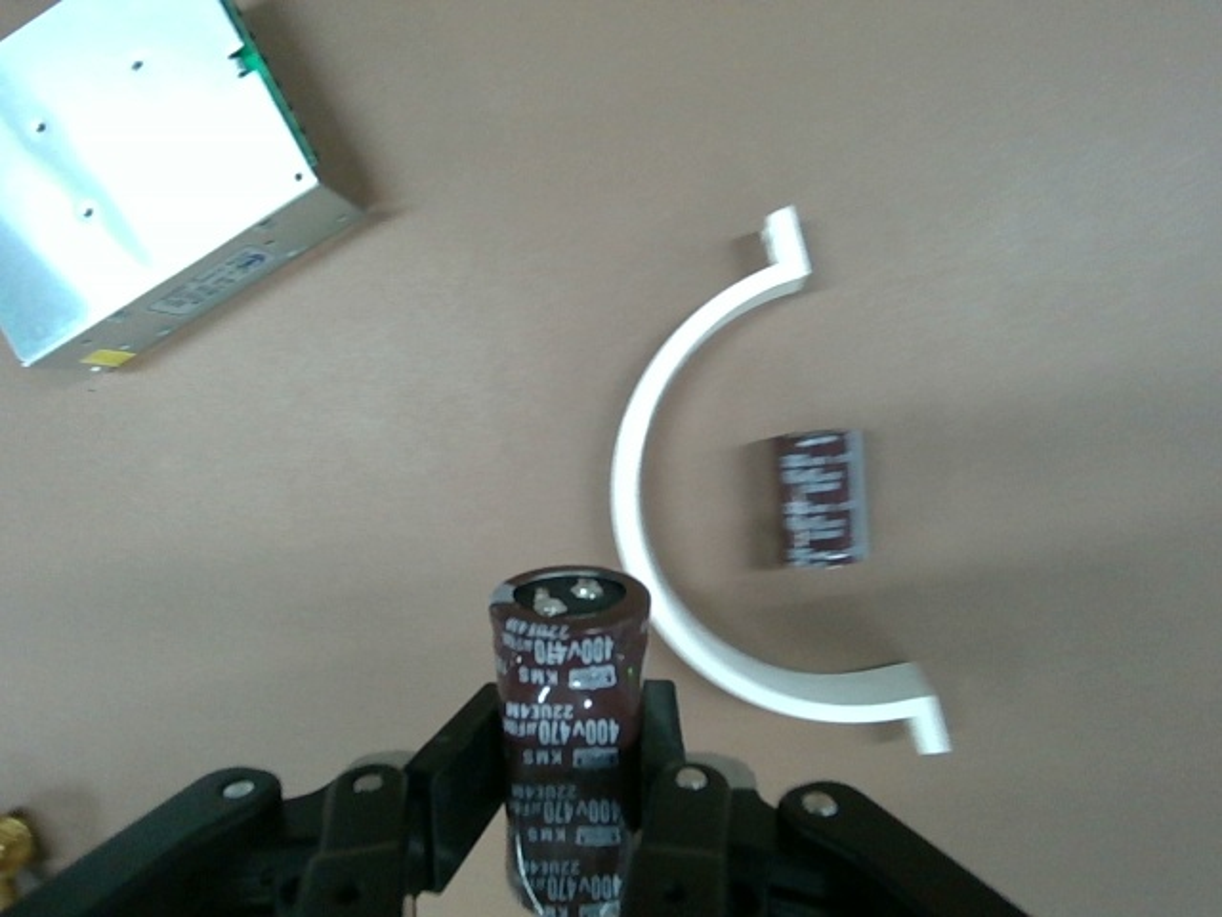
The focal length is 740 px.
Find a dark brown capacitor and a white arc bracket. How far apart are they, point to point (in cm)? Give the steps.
Dark brown capacitor: at (569, 642), depth ≈ 12.5 cm
White arc bracket: at (629, 478), depth ≈ 26.2 cm
Offset in the image plane ≈ 2.8 cm
Depth offset = 26.2 − 12.5 = 13.7 cm
Total distance = √(offset in the image plane² + depth offset²) = √(2.8² + 13.7²) = 14.0 cm
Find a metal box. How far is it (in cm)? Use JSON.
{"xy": [136, 172], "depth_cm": 25.6}
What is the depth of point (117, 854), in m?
0.099
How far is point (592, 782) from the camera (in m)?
0.131
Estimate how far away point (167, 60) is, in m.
0.252
